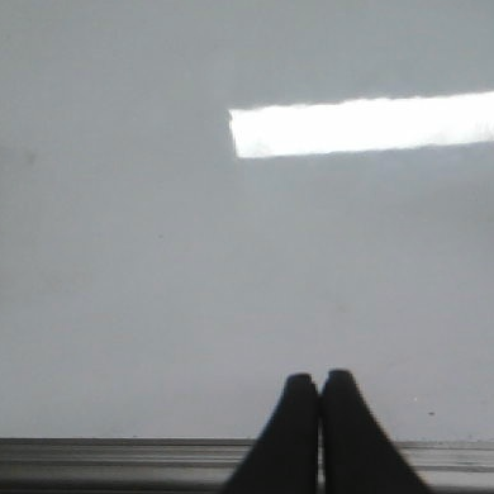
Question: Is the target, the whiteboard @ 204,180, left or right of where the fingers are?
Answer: left

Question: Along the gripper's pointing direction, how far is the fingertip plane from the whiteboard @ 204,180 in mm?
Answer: 198 mm

